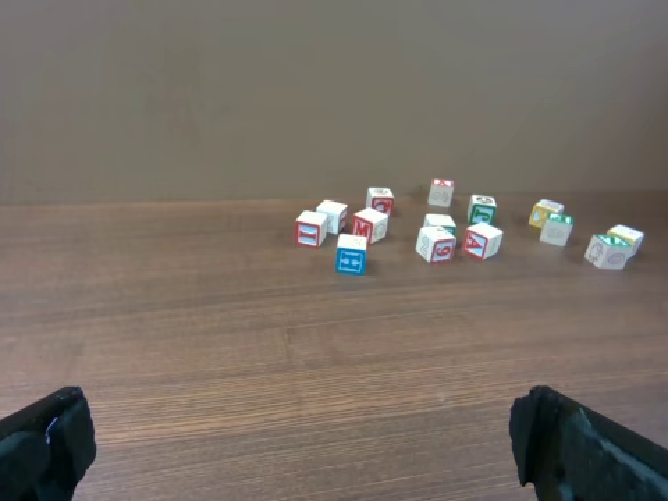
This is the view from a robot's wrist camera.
Counting only the direction the gripper points, the blue-printed cube near (351, 242) is ahead of the jaw tips by 35.4 centimetres.
The blue-printed cube near (351, 242) is positioned to the gripper's right.
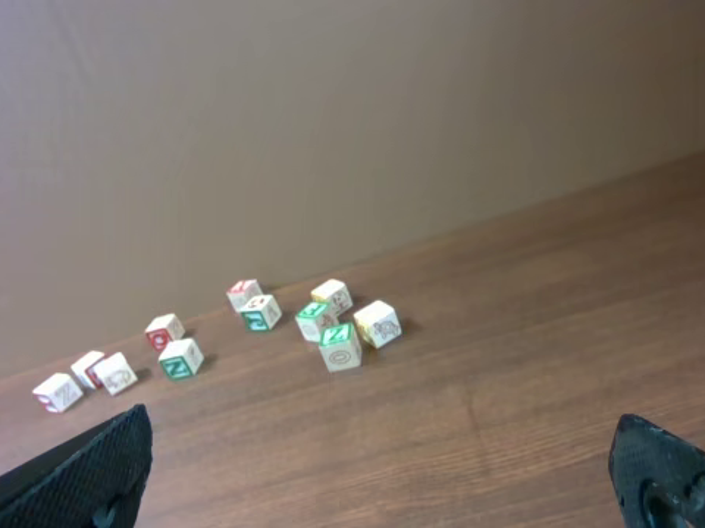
Counting only the direction the gripper points, the mostly plain white cube near (375, 317) is ahead of the jaw tips by 31.0 centimetres.
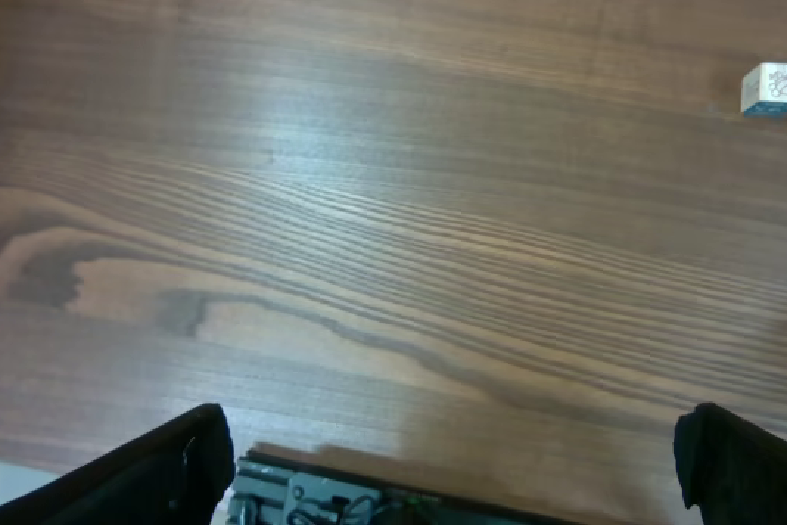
Counting only the direction the gripper points, the J-printed end cube is ahead of the jaw tips by 32.0 centimetres.
